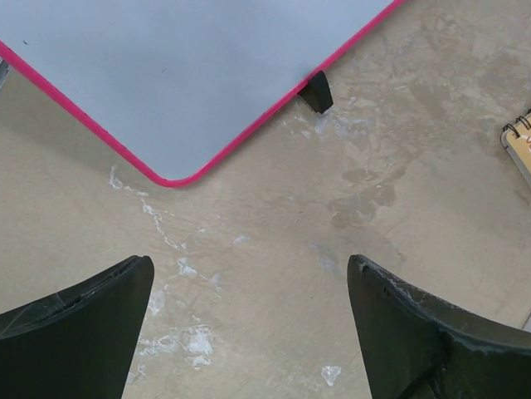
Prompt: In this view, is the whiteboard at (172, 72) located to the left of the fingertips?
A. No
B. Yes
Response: B.

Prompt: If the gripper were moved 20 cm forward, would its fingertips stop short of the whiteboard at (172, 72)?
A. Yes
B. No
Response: B.

